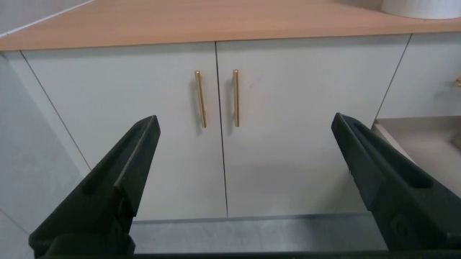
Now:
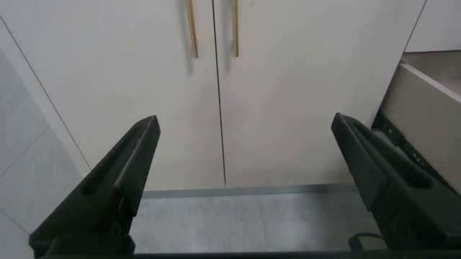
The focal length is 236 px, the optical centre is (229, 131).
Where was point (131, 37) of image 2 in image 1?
[151, 110]
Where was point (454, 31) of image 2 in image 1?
[415, 104]
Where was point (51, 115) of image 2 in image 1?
[80, 164]
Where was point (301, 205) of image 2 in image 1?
[294, 230]
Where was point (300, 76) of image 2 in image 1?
[291, 136]
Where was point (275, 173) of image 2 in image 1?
[271, 205]
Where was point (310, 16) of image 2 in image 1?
[298, 95]
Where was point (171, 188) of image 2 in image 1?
[180, 217]
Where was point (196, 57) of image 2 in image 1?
[204, 126]
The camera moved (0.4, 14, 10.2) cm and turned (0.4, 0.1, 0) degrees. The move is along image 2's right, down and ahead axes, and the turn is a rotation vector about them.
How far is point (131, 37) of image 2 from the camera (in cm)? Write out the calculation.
In image 1: (151, 110)
Lens distortion: small
With the camera's turn undone = (151, 110) rotated by (-0.4, -0.1, 0) degrees = (151, 112)
Parallax in y = 112 - 37 = 75 px
Pixels from centre = 112 - 131 = -19 px
Depth = (focal length · move down - pixels from centre · move ahead) / parallax = (236 · 14 - (-19) · 10.2) / 75 = (3304 - (-193.8)) / 75 = 3497.8 / 75 = 46.6 cm
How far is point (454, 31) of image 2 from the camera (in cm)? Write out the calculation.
In image 1: (415, 104)
Lens distortion: small
With the camera's turn undone = (415, 104) rotated by (-0.4, -0.1, 0) degrees = (414, 106)
Parallax in y = 106 - 31 = 75 px
Pixels from centre = 106 - 131 = -25 px
Depth = (focal length · move down - pixels from centre · move ahead) / parallax = (236 · 14 - (-25) · 10.2) / 75 = (3304 - (-255)) / 75 = 3559 / 75 = 47.5 cm
